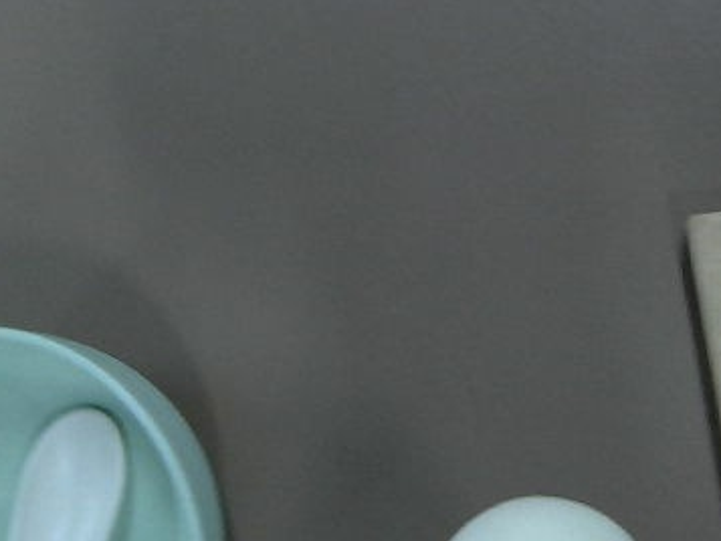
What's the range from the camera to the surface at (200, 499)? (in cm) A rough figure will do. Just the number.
27

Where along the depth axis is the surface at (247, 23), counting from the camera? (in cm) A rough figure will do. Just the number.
31

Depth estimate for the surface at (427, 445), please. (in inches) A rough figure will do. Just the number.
12

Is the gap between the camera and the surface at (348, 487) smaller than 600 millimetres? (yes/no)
Yes

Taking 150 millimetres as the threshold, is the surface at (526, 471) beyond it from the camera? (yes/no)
Yes

